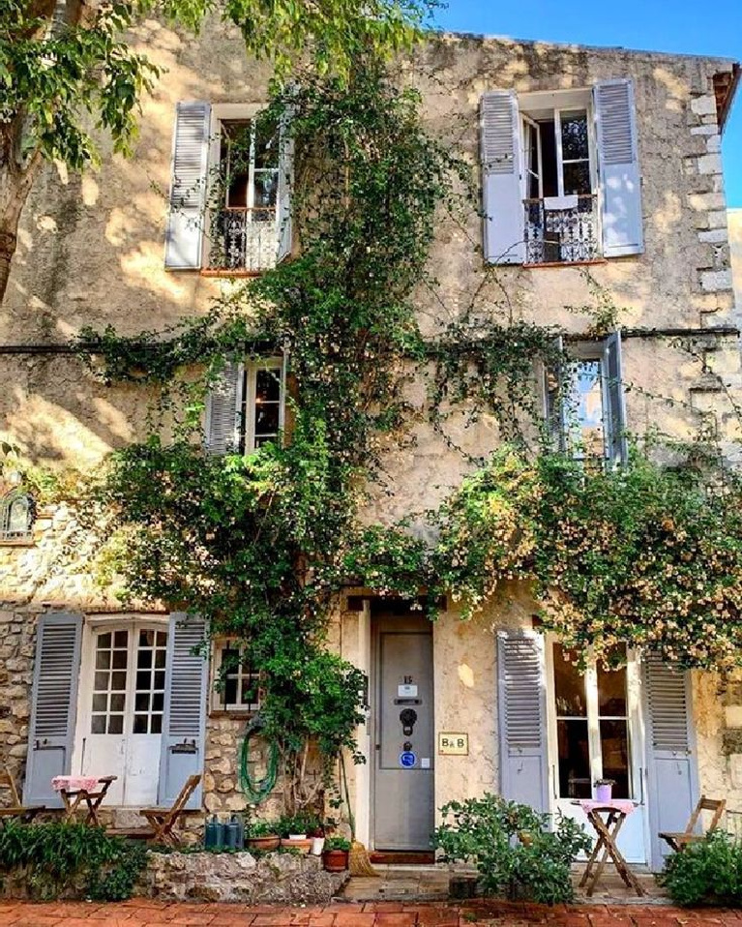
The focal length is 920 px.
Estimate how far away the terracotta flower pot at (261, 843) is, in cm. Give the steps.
Edges: (246, 846), (280, 841)
Actual size ≈ 29.1 cm
Apparent size = √((280 − 246)² + (846 − 841)²) = 34 px
Distance from the camera = focal length × actual size / apparent size = 920 × 29.1 / 34 = 787.4 cm
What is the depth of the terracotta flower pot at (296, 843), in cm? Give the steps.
Edges: (280, 845), (312, 845)
Actual size ≈ 27.3 cm
Apparent size = 312 − 280 = 32 px
Distance from the camera = focal length × actual size / apparent size = 920 × 27.3 / 32 = 784.9 cm
